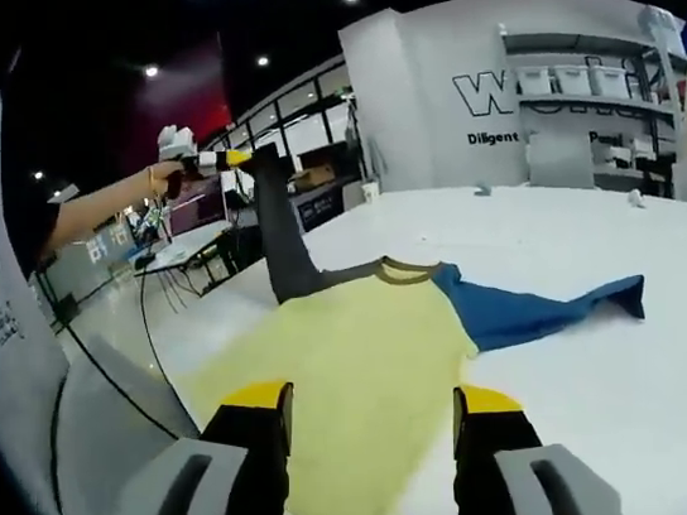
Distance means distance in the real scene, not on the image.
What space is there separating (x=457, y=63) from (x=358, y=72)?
3.500 ft

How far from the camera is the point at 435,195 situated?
1.017m

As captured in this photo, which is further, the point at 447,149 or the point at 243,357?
the point at 447,149

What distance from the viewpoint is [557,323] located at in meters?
0.241

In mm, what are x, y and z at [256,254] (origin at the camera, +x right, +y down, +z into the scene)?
(-928, -37, 2759)

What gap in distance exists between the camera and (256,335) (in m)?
0.425

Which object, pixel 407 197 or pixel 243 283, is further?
pixel 407 197

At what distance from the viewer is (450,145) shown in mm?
2450

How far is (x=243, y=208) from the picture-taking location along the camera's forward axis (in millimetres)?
2999

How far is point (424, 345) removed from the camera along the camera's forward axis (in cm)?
30.4

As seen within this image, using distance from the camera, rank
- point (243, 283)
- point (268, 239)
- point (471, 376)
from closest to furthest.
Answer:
point (471, 376) < point (268, 239) < point (243, 283)

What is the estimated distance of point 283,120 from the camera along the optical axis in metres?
4.155

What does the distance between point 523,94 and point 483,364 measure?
2.149 m

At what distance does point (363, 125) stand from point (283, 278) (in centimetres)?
255.6

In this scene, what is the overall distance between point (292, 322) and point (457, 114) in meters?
2.701

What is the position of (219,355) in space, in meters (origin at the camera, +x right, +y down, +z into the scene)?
(-0.213, 0.162, 0.395)

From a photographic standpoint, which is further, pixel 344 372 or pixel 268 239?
pixel 268 239

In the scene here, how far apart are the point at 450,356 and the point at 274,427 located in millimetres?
257

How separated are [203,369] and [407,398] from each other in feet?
1.070

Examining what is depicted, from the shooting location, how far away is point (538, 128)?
1.785m

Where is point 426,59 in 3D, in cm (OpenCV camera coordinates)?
(80.9, -208.6, 213.2)

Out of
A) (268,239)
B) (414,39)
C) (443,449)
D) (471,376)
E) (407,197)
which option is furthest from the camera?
(414,39)

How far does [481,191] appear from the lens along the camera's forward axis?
869mm
